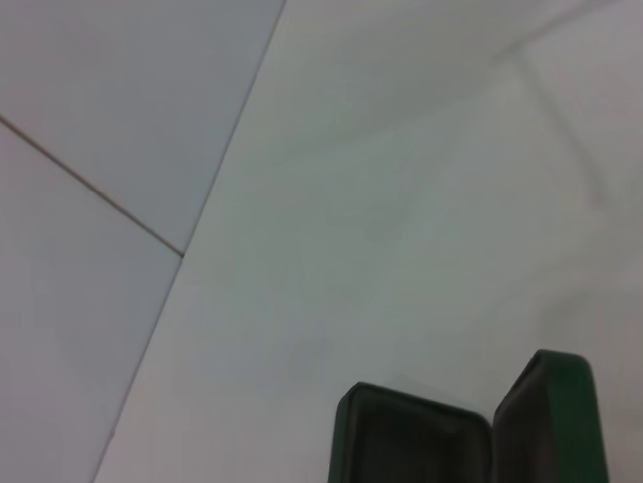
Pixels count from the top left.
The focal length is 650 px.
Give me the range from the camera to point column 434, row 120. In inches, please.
About 15.9 in
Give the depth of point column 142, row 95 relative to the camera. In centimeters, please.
About 47.6 cm
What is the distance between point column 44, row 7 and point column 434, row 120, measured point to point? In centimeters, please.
About 26.0 cm
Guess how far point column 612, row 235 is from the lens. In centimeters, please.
About 28.5 cm
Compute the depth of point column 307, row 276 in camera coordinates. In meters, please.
About 0.394 m
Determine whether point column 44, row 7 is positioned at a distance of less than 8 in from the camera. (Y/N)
N
